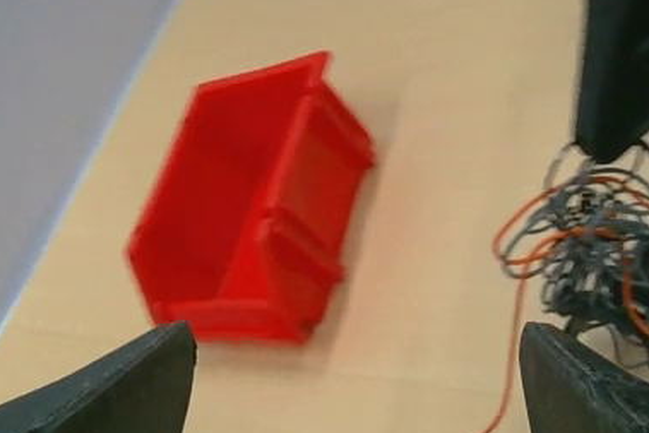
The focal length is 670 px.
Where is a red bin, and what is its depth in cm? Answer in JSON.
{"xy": [233, 250], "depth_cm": 49.1}
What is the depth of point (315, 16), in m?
0.603
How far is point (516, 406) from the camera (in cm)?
33.1
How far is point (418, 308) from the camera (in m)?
0.389
